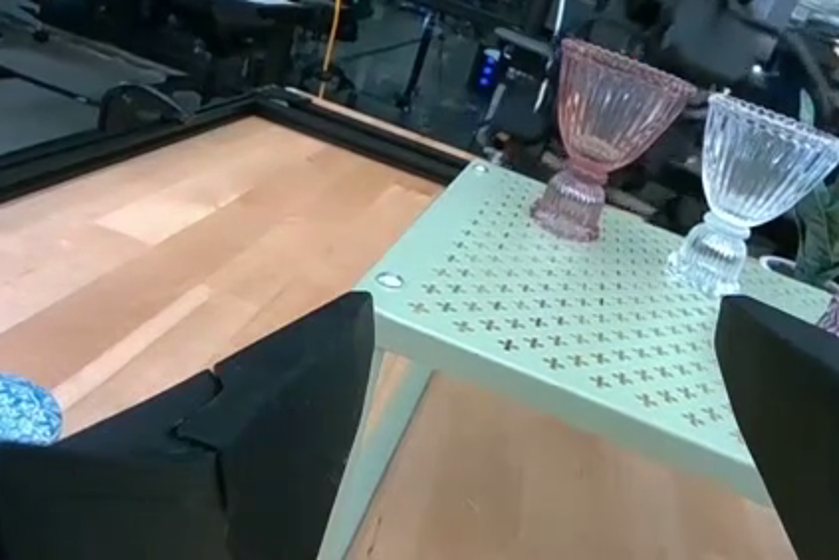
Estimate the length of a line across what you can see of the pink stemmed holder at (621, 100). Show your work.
True size ≈ 9.1 cm
Edges: (557, 235), (630, 61)
Size in the image = √((630 − 557)² + (235 − 61)²) = 189 px
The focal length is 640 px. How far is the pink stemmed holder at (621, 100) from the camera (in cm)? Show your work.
Depth = focal length × true size / size in the image = 640 × 9.1 / 189 = 30.8 cm
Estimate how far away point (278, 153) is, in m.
0.68
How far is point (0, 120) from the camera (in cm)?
240.3
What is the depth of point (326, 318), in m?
0.09
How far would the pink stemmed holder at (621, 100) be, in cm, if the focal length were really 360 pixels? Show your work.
Depth = focal length × true size / size in the image = 360 × 9.1 / 189 = 17.3 cm
